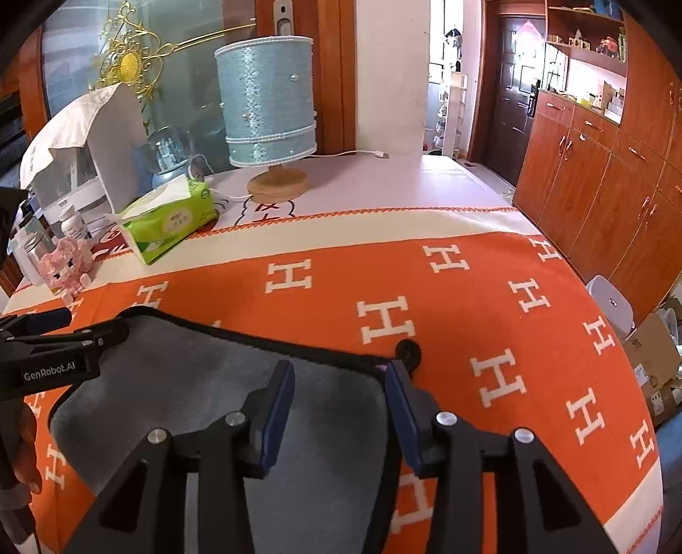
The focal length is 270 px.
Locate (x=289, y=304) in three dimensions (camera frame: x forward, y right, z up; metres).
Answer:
(0.248, -0.047, -0.025)

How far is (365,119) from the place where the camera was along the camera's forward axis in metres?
0.503

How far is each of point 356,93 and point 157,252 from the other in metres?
0.466

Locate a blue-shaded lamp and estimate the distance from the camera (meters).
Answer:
(268, 121), 0.301 meters

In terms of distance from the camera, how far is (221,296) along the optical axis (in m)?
0.256

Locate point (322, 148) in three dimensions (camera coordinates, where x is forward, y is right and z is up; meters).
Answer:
(0.539, -0.040, 0.281)

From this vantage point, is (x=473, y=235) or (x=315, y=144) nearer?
(x=473, y=235)

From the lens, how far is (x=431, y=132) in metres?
2.649

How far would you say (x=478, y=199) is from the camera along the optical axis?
0.404 m

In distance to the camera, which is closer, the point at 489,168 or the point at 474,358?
the point at 474,358

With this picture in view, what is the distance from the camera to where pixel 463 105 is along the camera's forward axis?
2.191 m

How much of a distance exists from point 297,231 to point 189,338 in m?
0.184

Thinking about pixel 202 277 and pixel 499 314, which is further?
pixel 202 277

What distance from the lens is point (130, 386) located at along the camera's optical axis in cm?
16.8

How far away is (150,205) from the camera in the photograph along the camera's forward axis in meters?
0.283

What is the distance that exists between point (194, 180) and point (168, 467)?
388 mm

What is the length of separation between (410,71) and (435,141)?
265.1cm

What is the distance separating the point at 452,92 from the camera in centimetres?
207.2
